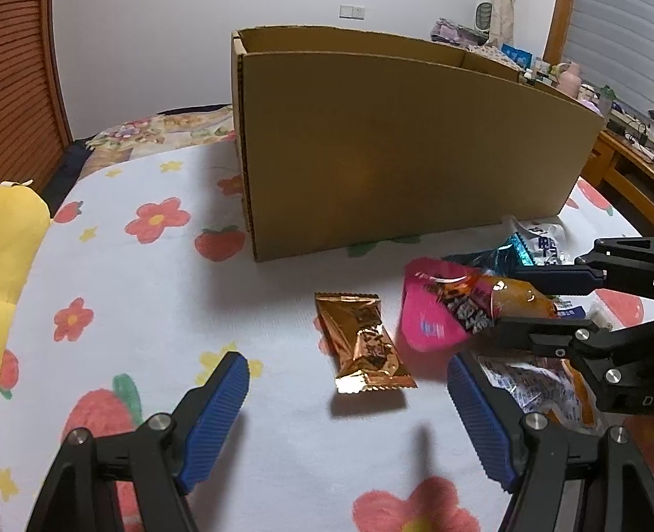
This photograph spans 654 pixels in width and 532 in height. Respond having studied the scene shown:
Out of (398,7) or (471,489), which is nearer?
(471,489)

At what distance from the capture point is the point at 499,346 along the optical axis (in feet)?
0.452

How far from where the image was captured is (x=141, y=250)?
19.5cm

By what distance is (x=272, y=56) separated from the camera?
0.352ft

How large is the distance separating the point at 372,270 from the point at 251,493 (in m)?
0.141

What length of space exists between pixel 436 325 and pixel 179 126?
1.175 metres

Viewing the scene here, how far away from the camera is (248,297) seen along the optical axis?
0.570ft

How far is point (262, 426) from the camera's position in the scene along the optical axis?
0.124 meters

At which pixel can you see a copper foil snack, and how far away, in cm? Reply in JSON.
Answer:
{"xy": [361, 343], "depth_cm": 13.9}

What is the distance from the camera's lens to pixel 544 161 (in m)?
0.197

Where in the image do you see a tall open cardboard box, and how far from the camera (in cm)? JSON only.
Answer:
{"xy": [405, 148], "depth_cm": 16.0}

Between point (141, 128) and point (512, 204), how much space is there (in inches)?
47.18

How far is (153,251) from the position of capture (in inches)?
7.65

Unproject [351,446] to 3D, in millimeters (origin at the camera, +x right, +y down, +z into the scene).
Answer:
(9, 77, 120)

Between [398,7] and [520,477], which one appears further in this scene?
[398,7]

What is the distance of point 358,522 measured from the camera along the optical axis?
3.74 inches

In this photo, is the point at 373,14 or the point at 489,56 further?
the point at 373,14

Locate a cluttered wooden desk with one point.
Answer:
(626, 136)

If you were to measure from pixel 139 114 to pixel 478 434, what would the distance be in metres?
2.170

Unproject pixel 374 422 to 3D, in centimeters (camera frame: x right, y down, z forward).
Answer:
(2.0, 7.0, 12.8)
